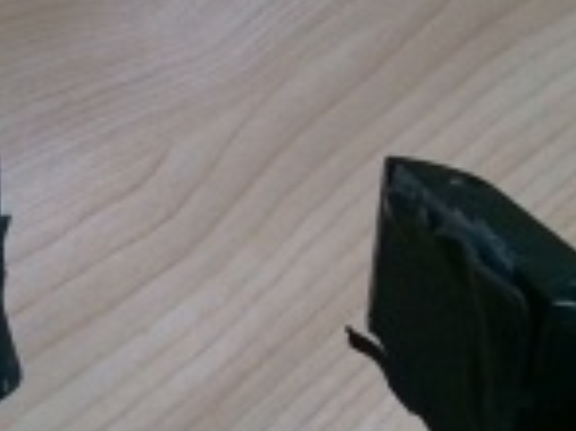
**Question:** Tell me the distance from the viewpoint to the spot at pixel (174, 45). (Unit: centimetres)
**Answer:** About 20.6 cm

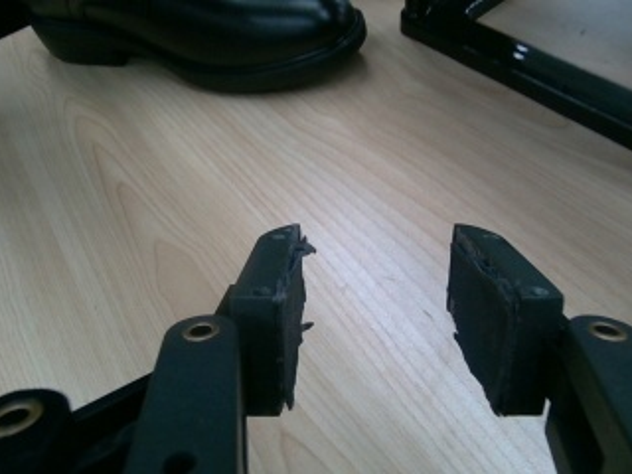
**Question:** Tell me the distance from the viewpoint to the spot at pixel (123, 378). (Unit: centimetres)
**Answer:** About 20.5 cm

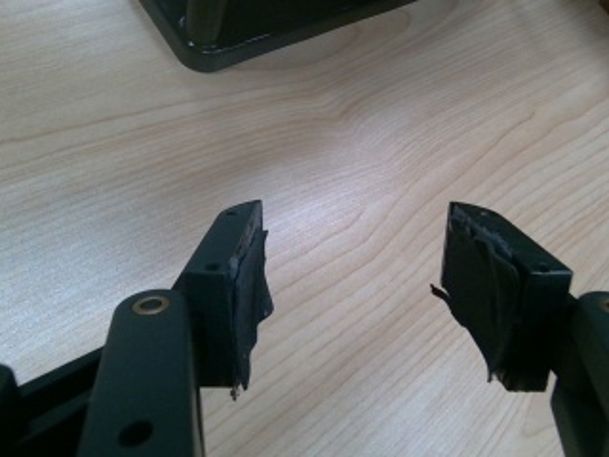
**Question:** Tell me the distance from the viewpoint to the spot at pixel (193, 143). (Unit: centimetres)
**Answer:** About 18.1 cm

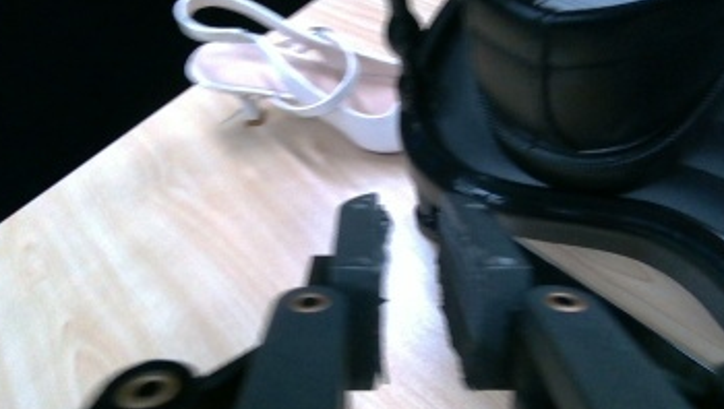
**Question:** Tell me the distance from the viewpoint to the spot at pixel (569, 106). (Unit: centimetres)
**Answer:** About 11.9 cm

